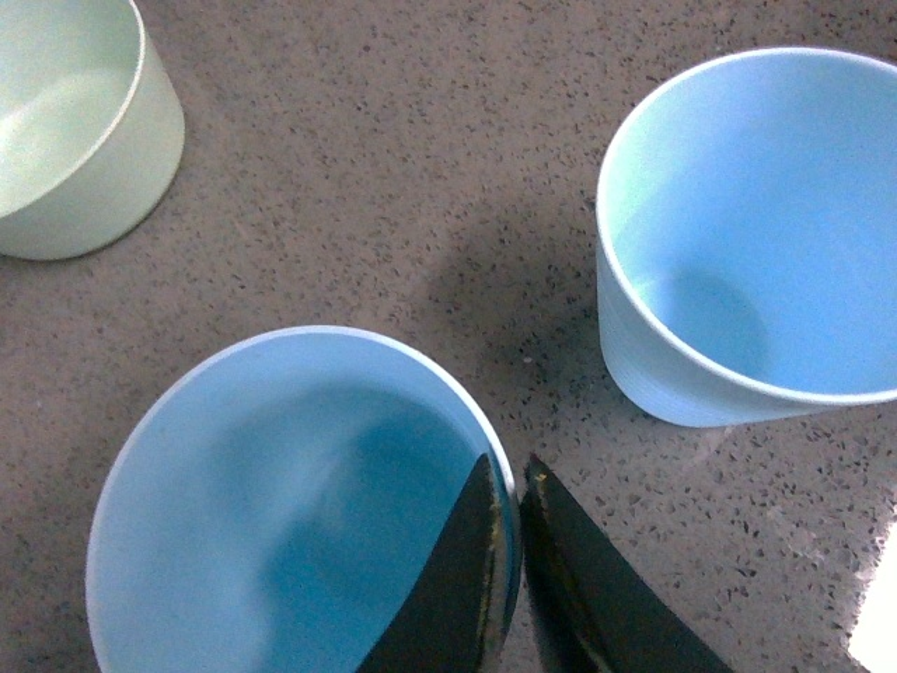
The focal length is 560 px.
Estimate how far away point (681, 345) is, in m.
0.10
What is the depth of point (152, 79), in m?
0.20
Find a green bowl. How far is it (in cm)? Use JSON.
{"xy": [70, 126], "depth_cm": 24.3}
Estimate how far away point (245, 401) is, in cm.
12.1
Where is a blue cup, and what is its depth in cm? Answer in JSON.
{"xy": [282, 491], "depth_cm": 15.2}
